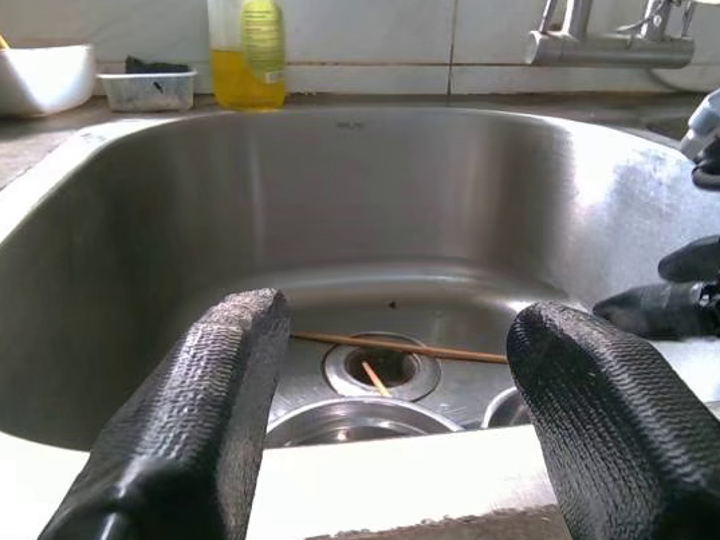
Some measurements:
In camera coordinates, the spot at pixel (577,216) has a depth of 0.514 meters.
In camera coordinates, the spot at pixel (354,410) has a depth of 0.417 meters.
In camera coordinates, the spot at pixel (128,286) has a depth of 0.397 meters.
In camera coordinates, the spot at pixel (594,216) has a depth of 0.497 meters.
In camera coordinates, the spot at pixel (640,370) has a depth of 0.070 meters.
